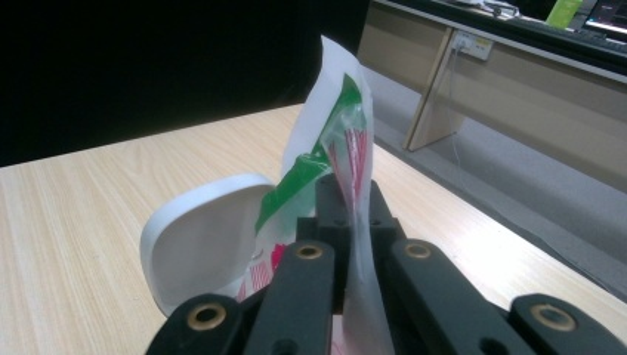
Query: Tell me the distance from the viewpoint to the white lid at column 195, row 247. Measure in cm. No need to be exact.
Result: 15
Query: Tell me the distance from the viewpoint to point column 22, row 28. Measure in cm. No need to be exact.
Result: 53
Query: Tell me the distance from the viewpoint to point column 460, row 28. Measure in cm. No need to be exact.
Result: 129
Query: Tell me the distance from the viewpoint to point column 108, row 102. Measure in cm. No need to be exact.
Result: 67
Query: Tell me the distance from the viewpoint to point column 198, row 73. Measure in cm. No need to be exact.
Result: 79
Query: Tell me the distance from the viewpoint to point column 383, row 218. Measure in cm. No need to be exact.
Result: 9
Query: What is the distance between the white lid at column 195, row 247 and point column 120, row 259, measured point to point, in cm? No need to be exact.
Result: 21
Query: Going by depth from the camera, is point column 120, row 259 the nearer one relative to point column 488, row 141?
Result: Yes
